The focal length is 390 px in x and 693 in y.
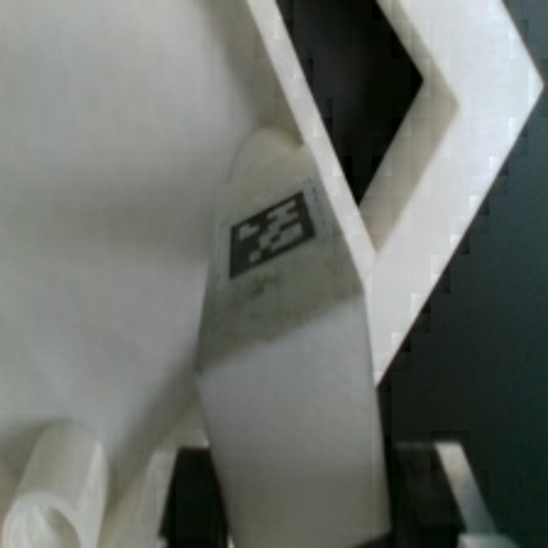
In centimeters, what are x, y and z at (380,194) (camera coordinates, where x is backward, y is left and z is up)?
(-14.4, -3.8, 1.6)

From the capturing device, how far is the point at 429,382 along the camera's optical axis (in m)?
0.18

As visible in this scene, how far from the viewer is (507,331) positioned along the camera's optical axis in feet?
0.58

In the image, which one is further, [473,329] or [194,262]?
[473,329]

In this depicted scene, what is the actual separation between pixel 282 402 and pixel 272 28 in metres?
0.07

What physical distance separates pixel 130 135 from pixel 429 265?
102 mm

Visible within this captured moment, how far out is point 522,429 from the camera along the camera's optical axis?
0.621ft

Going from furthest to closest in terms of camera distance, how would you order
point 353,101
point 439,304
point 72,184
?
point 439,304, point 353,101, point 72,184

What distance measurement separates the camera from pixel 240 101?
0.454 feet

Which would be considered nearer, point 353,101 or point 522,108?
point 522,108

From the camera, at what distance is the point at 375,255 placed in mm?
133

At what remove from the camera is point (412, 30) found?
120 mm

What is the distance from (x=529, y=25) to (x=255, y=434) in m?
0.14

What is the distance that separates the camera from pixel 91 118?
0.393ft

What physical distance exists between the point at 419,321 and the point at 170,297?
0.11m

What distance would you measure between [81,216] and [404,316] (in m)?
0.11

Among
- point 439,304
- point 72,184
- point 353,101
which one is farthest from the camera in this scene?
point 439,304

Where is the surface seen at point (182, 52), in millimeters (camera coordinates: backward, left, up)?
(-125, 31, 39)

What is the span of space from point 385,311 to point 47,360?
132mm

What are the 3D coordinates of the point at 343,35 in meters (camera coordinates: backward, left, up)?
(-0.141, -0.024, 0.048)

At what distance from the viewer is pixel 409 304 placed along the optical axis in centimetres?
13.7

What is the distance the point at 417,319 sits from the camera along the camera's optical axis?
172mm

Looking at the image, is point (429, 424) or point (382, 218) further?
point (429, 424)
